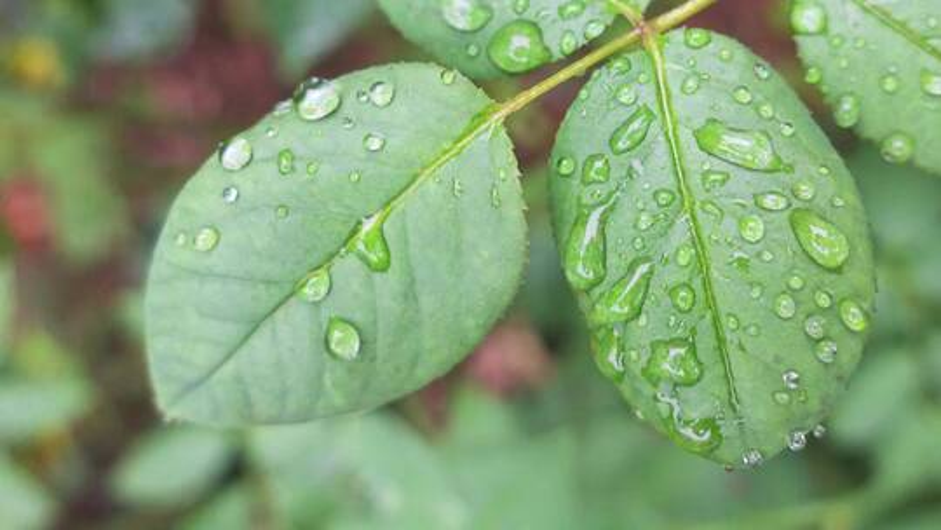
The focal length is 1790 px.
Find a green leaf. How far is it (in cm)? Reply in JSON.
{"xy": [711, 246], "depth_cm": 17.0}
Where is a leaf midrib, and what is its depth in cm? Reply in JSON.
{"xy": [689, 211], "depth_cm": 17.1}
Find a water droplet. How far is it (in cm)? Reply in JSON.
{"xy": [588, 246], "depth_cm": 17.2}
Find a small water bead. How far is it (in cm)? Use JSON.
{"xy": [739, 147], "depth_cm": 17.3}
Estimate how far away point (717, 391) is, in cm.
16.9
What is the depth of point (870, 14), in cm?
17.9
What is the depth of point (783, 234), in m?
0.17
